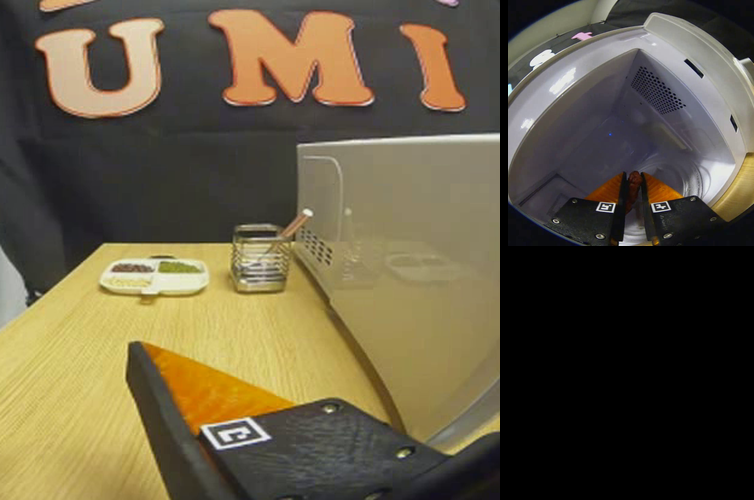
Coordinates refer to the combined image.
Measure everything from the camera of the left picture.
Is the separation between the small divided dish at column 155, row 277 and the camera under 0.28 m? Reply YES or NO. NO
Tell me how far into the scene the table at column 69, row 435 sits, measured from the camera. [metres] Roughly 0.249 m.
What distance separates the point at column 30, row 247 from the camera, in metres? It's roughly 0.951 m from the lens.
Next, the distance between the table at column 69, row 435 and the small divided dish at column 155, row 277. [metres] Estimated: 0.374 m.
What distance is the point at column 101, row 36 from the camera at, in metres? I'd estimate 0.780 m.
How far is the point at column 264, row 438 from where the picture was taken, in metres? Looks like 0.087 m.
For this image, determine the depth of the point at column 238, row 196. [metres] The camera is 0.945 m from the point at column 238, row 196.
